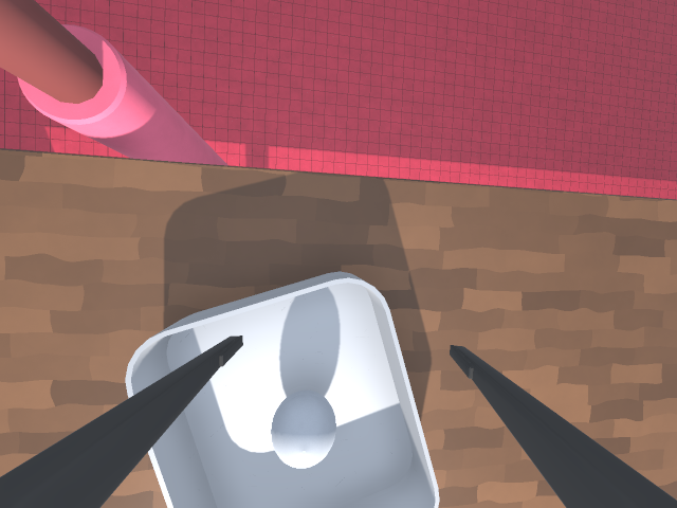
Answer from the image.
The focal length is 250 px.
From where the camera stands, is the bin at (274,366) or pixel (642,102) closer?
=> the bin at (274,366)
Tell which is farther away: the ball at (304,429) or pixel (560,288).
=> pixel (560,288)
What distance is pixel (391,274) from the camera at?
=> 29.6 cm
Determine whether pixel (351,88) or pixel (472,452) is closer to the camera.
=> pixel (472,452)
